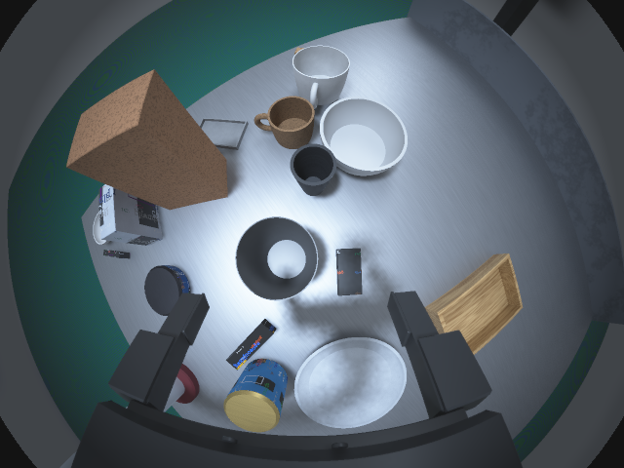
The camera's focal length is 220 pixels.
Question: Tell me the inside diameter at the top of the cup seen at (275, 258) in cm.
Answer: 9 centimeters

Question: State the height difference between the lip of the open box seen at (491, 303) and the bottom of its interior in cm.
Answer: 4 centimeters

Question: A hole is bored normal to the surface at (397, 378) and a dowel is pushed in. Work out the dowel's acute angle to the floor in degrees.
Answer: 55 deg

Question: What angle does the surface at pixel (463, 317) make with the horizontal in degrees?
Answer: 0 deg

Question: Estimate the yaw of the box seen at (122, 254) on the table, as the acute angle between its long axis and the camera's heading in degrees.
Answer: 86 deg

